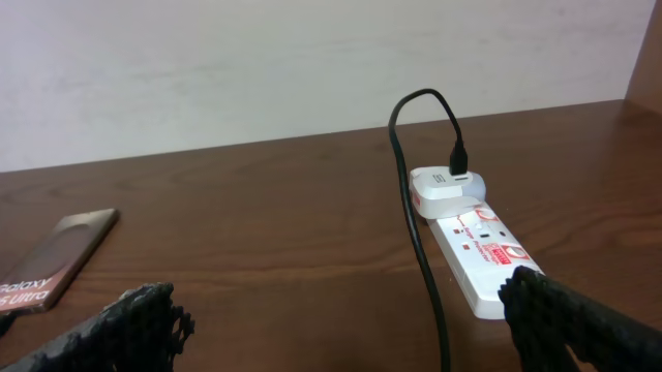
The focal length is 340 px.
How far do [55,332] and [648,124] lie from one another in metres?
0.81

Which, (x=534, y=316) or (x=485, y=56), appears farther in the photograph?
(x=485, y=56)

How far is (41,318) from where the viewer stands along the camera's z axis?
315 mm

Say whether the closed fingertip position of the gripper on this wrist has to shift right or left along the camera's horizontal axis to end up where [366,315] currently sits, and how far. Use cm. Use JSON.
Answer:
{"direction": "right", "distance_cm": 3.3}

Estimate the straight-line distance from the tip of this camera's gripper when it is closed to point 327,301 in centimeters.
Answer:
21.5

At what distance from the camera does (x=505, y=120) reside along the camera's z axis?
588 mm

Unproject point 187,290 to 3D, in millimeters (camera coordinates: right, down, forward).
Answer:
(-137, 104, 327)

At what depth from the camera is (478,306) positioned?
0.863 feet

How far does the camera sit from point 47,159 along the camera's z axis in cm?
62.0

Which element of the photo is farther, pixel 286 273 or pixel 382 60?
pixel 382 60

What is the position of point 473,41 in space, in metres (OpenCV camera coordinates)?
(0.238, -0.235, 0.548)

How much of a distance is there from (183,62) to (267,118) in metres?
0.16

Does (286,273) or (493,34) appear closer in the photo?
(286,273)

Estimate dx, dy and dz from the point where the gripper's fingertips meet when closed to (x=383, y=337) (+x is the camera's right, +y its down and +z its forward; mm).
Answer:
(44, 86, 168)

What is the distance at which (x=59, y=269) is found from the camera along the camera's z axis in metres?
0.36

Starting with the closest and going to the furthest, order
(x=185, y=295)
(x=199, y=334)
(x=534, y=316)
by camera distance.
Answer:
(x=534, y=316), (x=199, y=334), (x=185, y=295)

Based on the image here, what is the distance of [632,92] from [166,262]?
0.80 meters

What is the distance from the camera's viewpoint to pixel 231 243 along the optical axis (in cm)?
38.2

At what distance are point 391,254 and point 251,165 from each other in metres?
0.29

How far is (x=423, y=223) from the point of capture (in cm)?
37.3

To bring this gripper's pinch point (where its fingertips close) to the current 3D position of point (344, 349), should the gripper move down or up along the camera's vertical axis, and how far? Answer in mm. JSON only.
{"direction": "down", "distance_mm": 92}

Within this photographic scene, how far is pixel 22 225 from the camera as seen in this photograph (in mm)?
460

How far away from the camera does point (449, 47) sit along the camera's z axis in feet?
1.80

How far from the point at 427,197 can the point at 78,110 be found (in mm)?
603

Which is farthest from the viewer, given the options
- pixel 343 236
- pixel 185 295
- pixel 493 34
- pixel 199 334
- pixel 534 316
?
pixel 493 34

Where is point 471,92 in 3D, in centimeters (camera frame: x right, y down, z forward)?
(25.3, -16.3, 59.0)

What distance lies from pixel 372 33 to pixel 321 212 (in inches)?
12.25
